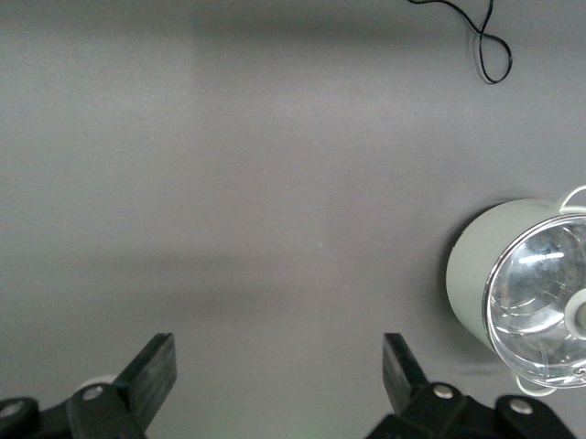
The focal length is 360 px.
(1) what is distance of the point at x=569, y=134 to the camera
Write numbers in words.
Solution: Fifty-seven centimetres.
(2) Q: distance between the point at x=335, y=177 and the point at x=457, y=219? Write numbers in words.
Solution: Twenty-one centimetres.
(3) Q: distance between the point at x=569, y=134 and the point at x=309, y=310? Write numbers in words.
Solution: Fifty-one centimetres.
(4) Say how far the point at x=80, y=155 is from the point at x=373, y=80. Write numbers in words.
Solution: Forty-six centimetres.
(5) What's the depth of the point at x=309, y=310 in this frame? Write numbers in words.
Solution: Fifty-nine centimetres.
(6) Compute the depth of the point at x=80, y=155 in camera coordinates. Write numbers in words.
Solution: Fifty-four centimetres.
